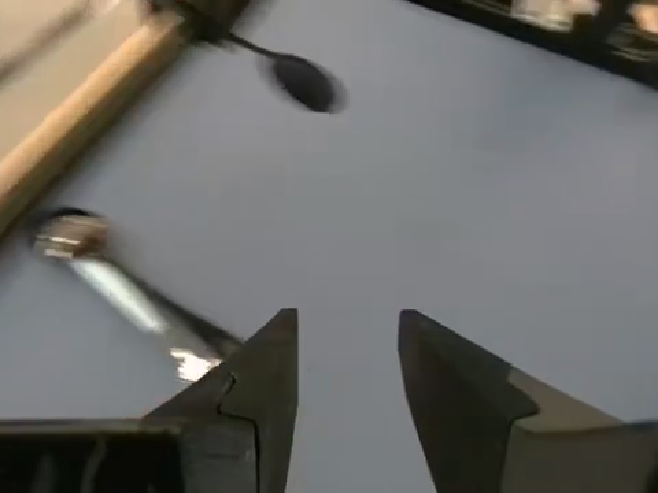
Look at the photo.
**Question:** Does pixel (217, 106) fall at a range of less than 20 inches from the camera?
**Answer:** Yes.

**Question:** Need depth of pixel (85, 469) from the camera.
**Answer:** 1.4 inches.

**Question:** How far does pixel (522, 44) lie from the point of view of this shot?
**Answer:** 19.4 inches.

